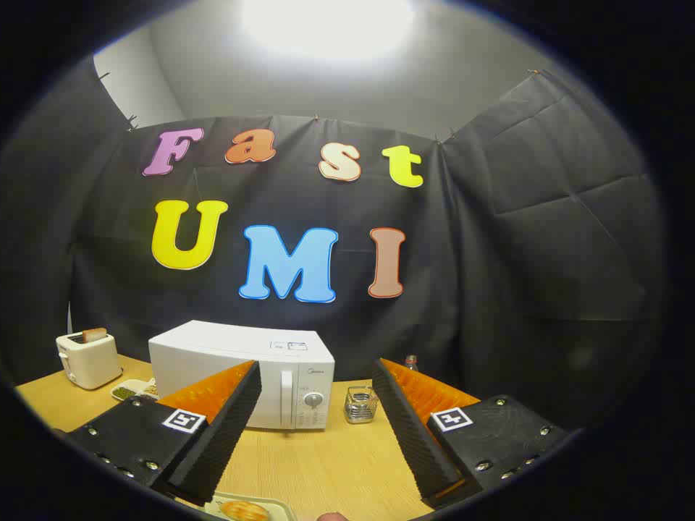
(1) How far is the white microwave located at (x=267, y=388) from where the picture was taken? Roughly is fine.
Solution: Approximately 370 millimeters.
(2) Estimate how far from the lens the spot at pixel (x=318, y=397) is. Roughly is fine.
Solution: Approximately 392 millimeters.
(3) Would you say the spot at pixel (x=334, y=186) sits under 1400 millimeters away from the camera? Reply YES or NO.
Solution: YES.
(4) Please tell me the depth of the spot at pixel (x=502, y=365) as seen from the camera. Roughly is fine.
Solution: Approximately 578 millimeters.
(5) Depth to the spot at pixel (x=183, y=347), please. Roughly is fine.
Solution: Approximately 340 millimeters.
(6) At what distance from the camera does the spot at pixel (x=256, y=132) appear? Roughly is fine.
Solution: Approximately 876 millimeters.
(7) How far back from the lens is the spot at pixel (x=258, y=284)? Roughly is fine.
Solution: Approximately 781 millimeters.
